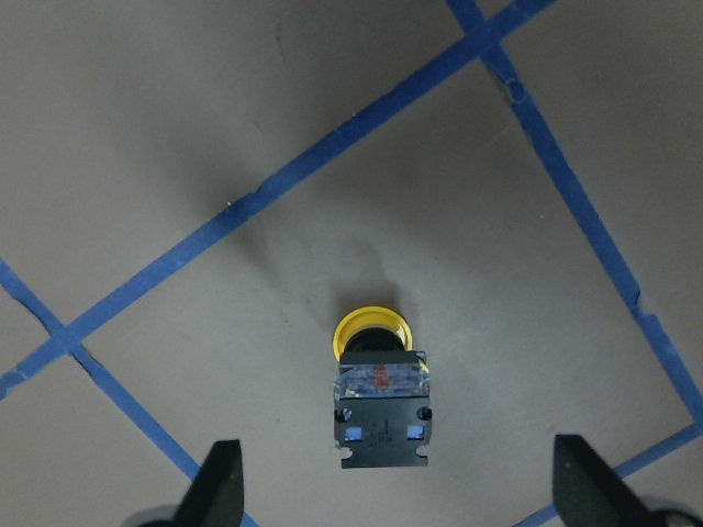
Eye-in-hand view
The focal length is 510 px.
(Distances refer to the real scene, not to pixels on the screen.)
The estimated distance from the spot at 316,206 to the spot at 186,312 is 8.3 cm.
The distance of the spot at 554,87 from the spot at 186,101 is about 16.0 cm.
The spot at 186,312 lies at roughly 24.9 cm from the camera.
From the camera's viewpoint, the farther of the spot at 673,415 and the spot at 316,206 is the spot at 673,415.
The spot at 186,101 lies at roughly 22.1 cm from the camera.
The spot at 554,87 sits 22.2 cm from the camera.
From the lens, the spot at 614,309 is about 25.4 cm away.
